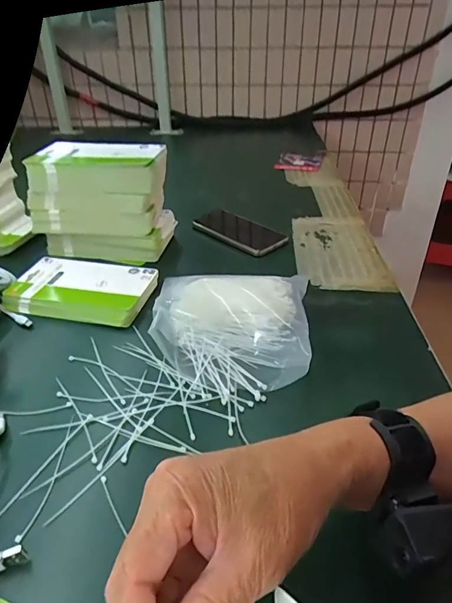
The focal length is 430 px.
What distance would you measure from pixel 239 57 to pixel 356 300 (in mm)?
833

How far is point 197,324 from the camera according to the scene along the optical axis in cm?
48.9

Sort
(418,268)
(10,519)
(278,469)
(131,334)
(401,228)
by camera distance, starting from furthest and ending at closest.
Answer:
(418,268) → (401,228) → (131,334) → (10,519) → (278,469)

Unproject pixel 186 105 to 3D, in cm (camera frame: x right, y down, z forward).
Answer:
(-11.9, -58.3, 128.2)

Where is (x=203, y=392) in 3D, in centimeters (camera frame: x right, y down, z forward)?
(-2.2, 8.9, 42.1)

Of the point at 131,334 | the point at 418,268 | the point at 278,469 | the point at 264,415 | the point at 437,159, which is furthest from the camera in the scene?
the point at 418,268

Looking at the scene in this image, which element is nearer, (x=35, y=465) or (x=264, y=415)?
(x=35, y=465)

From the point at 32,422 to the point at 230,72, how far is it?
1054 millimetres

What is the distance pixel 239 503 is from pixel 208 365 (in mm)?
247

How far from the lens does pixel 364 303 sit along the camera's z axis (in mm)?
538

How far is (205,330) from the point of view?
19.14 inches

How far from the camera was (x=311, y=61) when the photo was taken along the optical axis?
3.444 ft

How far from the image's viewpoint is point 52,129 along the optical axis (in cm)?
113.9

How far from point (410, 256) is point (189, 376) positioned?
142.5 cm

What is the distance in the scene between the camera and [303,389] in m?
0.42

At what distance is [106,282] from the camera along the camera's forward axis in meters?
0.56

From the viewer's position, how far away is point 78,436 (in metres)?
0.39

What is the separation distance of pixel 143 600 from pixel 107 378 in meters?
0.28

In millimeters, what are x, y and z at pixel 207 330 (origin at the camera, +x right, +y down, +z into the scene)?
(-21, 32, 487)

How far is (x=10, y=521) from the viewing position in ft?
1.06

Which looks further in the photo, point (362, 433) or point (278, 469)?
point (362, 433)

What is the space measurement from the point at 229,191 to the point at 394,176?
31.61 inches

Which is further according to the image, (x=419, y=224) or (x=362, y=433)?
(x=419, y=224)
